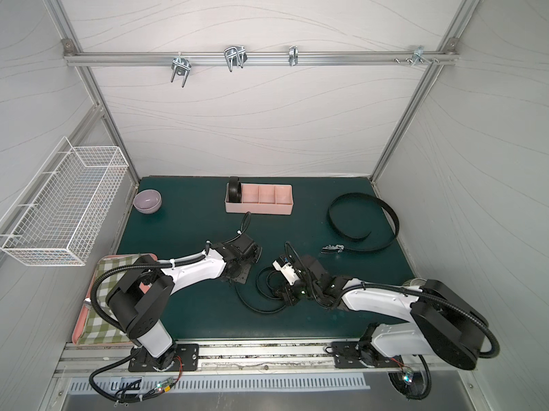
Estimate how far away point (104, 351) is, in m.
0.773
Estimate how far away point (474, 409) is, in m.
0.684
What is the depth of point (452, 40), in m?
0.784
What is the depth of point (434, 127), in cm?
89.0
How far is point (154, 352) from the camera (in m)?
0.607
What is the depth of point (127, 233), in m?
1.065
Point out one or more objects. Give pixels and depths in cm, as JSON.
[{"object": "long black belt", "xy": [234, 189], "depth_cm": 102.9}, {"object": "white wire basket", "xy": [60, 214], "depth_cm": 70.1}, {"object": "white vent strip", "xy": [181, 384], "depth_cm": 71.2}, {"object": "black belt right side", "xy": [327, 248], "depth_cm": 95.6}, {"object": "purple bowl", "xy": [147, 201], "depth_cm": 109.9}, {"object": "horizontal aluminium rail", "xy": [69, 57], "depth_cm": 77.8}]
